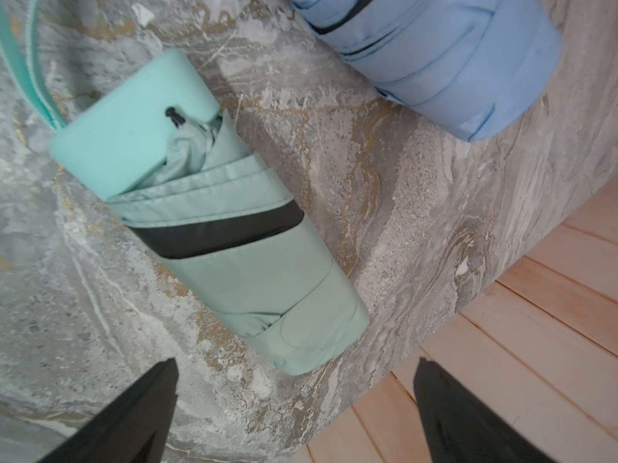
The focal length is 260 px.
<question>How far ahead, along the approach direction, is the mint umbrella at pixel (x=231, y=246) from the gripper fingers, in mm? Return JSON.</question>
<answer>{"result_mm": 26}</answer>
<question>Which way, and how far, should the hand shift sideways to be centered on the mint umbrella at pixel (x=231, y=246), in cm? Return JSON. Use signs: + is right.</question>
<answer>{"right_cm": -2.8}</answer>
